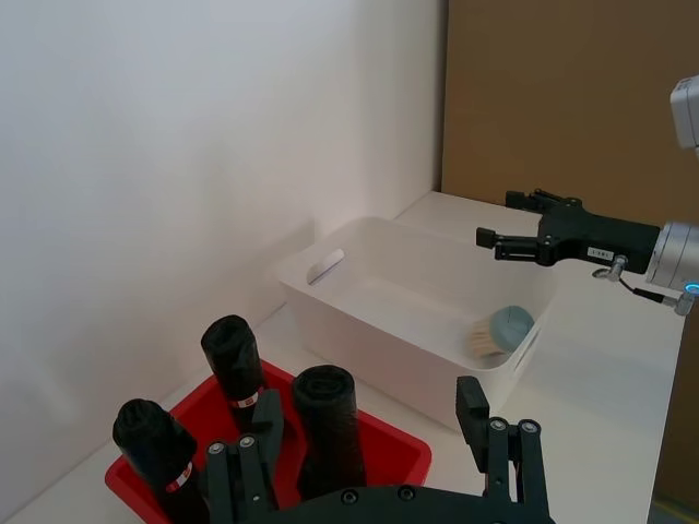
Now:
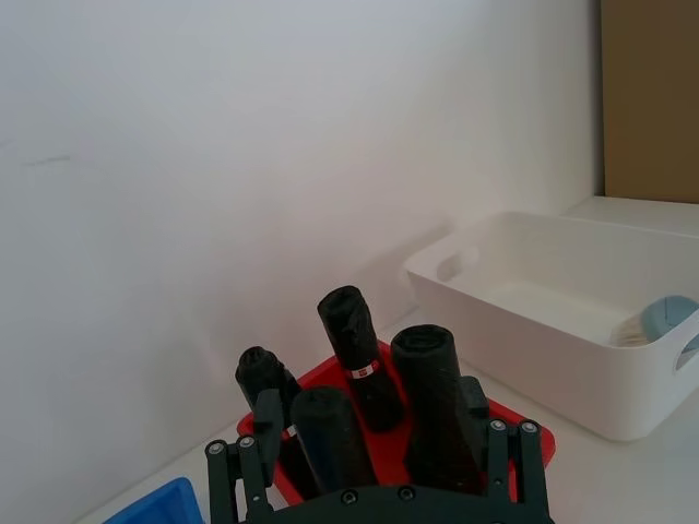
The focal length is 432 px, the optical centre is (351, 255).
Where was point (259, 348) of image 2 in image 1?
[140, 401]
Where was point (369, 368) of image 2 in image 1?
[255, 396]
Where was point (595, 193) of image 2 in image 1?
[433, 188]
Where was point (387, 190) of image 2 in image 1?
[256, 193]
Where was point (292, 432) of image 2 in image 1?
[181, 481]
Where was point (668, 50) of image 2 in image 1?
[498, 76]
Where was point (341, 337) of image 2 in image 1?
[229, 373]
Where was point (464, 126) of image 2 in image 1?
[331, 127]
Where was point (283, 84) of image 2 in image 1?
[144, 75]
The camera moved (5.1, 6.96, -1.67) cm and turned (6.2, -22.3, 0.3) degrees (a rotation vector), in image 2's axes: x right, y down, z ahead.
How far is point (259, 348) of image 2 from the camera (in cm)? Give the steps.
In image 1: (140, 401)
Lens distortion: small
With the camera's turn undone = (140, 401) rotated by (-6.2, 22.3, -0.3) degrees = (319, 438)
Parallax in y = 438 - 348 = 90 px
Pixels from centre = 438 - 255 = 183 px
Depth = (focal length × move down - pixels from centre × move ahead) / parallax = (432 × 6.96 - 183 × (-1.67)) / 90 = (3006.72 - (-305.61)) / 90 = 3312.33 / 90 = 36.8 cm
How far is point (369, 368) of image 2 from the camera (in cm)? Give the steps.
In image 1: (255, 396)
Lens distortion: small
With the camera's turn undone = (255, 396) rotated by (-6.2, 22.3, -0.3) degrees = (426, 449)
Parallax in y = 449 - 368 = 81 px
Pixels from centre = 449 - 255 = 194 px
Depth = (focal length × move down - pixels from centre × move ahead) / parallax = (432 × 6.96 - 194 × (-1.67)) / 81 = (3006.72 - (-323.98)) / 81 = 3330.7 / 81 = 41.1 cm
